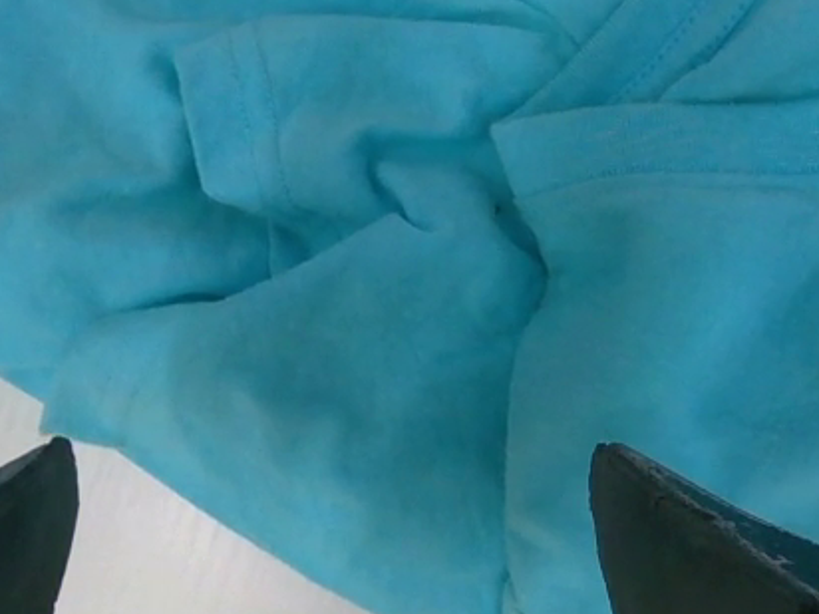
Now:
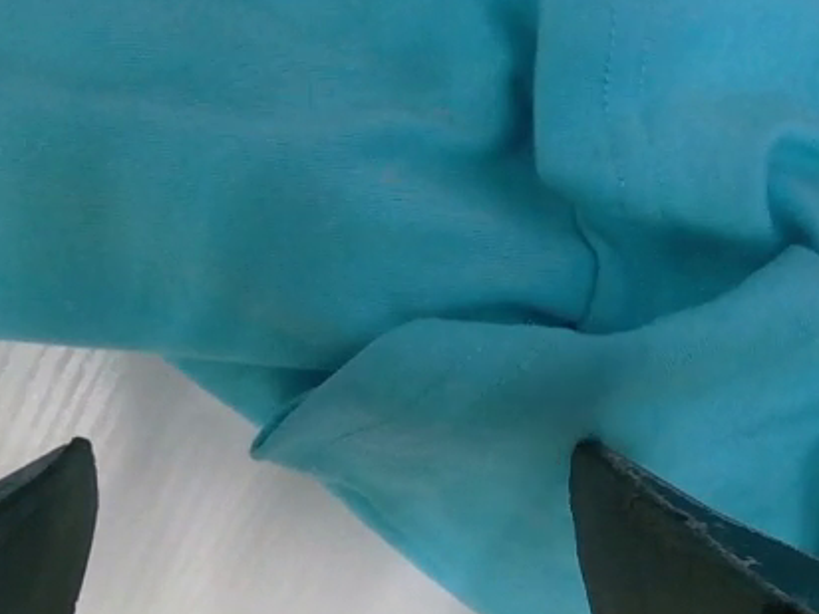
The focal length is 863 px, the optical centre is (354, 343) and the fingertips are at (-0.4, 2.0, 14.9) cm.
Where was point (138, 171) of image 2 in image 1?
out of view
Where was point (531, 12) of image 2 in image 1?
[178, 81]
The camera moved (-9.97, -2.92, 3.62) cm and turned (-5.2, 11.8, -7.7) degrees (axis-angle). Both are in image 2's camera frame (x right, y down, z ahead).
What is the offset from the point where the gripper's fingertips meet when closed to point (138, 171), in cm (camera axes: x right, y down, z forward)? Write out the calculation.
Same point in image 1: out of view, so can't triangulate
Depth ≈ 14.1 cm
Right of the camera = (x - centre x) × depth / focal length = (138 - 354) × 14.1 / 863 = -3.5 cm
Down from the camera = (y - centre y) × depth / focal length = (171 - 343) × 14.1 / 863 = -2.8 cm
From the fingertips = (right, down, depth) - fingertips = (-3.5, -2.8, 14.1) - (-0.4, 2.0, 14.9) = (-3.1, -4.8, -0.8) cm
Between the fingers? no
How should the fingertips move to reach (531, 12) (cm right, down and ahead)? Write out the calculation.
Same point in image 1: (178, 81)
Lens distortion: small
Corrected for the turn = (178, 81) rotated by (5.2, -11.8, 7.7) degrees = (20, -64)
Disparity in x = 20 - 531 = -511 px
Pixels from centre = 20 - 354 = -334 px
Depth = (focal length × move right - pixels from centre × move ahead) / disparity = (863 × (-9.97) - (-334) × 3.62) / (-511) = (-8604.11 - (-1209.08)) / (-511) = -7395.03 / (-511) = 14.5 cm
Right of the camera = (x - centre x) × depth / focal length = (531 - 354) × 14.5 / 863 = 3.0 cm
Down from the camera = (y - centre y) × depth / focal length = (12 - 343) × 14.5 / 863 = -5.6 cm
From the fingertips = (right, down, depth) - fingertips = (3.0, -5.6, 14.5) - (-0.4, 2.0, 14.9) = (3.4, -7.6, -0.4) cm
Between the fingers? no
